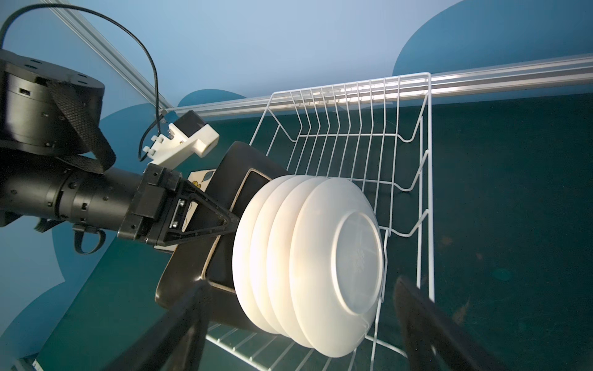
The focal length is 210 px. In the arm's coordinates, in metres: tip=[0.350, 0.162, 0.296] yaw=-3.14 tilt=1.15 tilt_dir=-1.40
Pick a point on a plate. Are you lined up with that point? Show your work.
Plate: pixel (336, 249)
Going straight down, the gripper lands at: (357, 324)
Offset right in the image ≈ -0.004 m
Offset up in the image ≈ 0.062 m
Image right, in the arm's axes = (cos(yaw), sin(yaw)) = (cos(-3.14), sin(-3.14)) = (-1.000, -0.002)
Image up, in the arm's axes = (-sin(yaw), cos(yaw)) = (0.002, -1.000)
Move = offset right * image right + offset up * image up = -0.004 * (-1.000, -0.002) + 0.062 * (0.002, -1.000) = (0.004, -0.062) m
New position = tip + move = (0.350, 0.162) + (0.004, -0.062) = (0.354, 0.100) m
Distance to move = sqrt(0.004^2 + (-0.062)^2) = 0.062 m
Lined up (within 0.02 m)? 0.062 >= 0.02, so no
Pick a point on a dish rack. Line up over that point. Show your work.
Dish rack: pixel (336, 135)
Going straight down, the gripper lands at: (357, 324)
Offset right in the image ≈ 0.003 m
Offset up in the image ≈ 0.352 m
Image right, in the arm's axes = (cos(yaw), sin(yaw)) = (cos(-3.14), sin(-3.14)) = (-1.000, -0.002)
Image up, in the arm's axes = (-sin(yaw), cos(yaw)) = (0.002, -1.000)
Move = offset right * image right + offset up * image up = 0.003 * (-1.000, -0.002) + 0.352 * (0.002, -1.000) = (-0.002, -0.352) m
New position = tip + move = (0.350, 0.162) + (-0.002, -0.352) = (0.348, -0.190) m
Distance to move = sqrt((-0.002)^2 + (-0.352)^2) = 0.352 m
Lined up before the move (within 0.02 m)? 0.352 >= 0.02, so no
